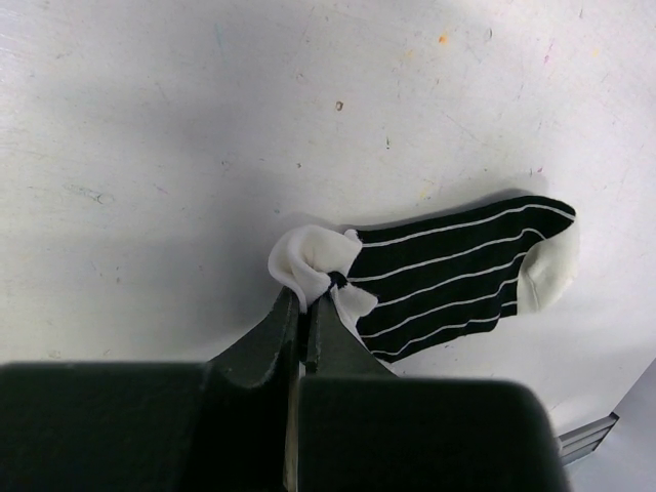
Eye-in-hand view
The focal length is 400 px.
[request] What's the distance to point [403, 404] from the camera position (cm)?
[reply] approximately 3.2 cm
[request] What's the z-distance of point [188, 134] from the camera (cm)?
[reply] approximately 11.2 cm
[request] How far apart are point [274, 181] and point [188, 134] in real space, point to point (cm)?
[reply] approximately 3.1 cm
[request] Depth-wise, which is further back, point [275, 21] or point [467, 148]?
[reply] point [467, 148]
